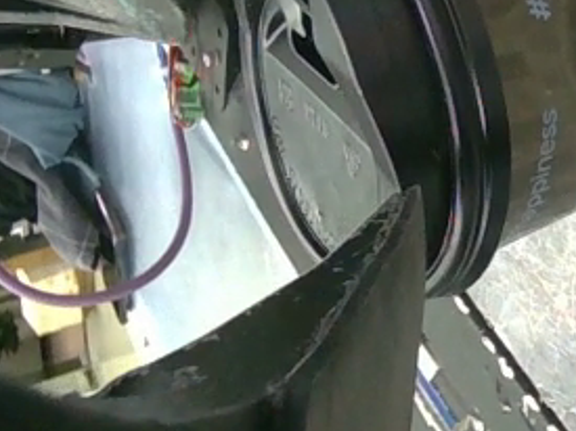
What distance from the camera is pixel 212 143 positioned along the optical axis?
0.61 metres

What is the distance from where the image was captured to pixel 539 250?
30.7 cm

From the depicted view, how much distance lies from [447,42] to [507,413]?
0.24m

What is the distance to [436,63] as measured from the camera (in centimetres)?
14.9

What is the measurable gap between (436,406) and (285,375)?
0.34 metres

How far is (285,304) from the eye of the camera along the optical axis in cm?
10.0

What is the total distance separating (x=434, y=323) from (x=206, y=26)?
0.22 metres

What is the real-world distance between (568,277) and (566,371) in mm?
38

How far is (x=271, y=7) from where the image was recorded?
178mm

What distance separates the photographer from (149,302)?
0.91 meters

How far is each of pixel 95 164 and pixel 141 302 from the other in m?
0.15

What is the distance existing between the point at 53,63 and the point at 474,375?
337mm

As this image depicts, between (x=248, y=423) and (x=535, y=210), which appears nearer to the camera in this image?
(x=248, y=423)

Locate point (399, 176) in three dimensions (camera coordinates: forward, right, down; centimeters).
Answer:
(15.2, 1.9, -0.6)

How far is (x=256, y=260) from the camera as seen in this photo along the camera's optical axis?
0.59 meters

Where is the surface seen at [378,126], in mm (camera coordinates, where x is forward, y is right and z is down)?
(150, 15, -15)

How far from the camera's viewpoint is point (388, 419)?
10.7 cm

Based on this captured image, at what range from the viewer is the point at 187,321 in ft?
2.63

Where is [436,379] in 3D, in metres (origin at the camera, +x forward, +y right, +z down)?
(0.404, 0.066, 0.072)
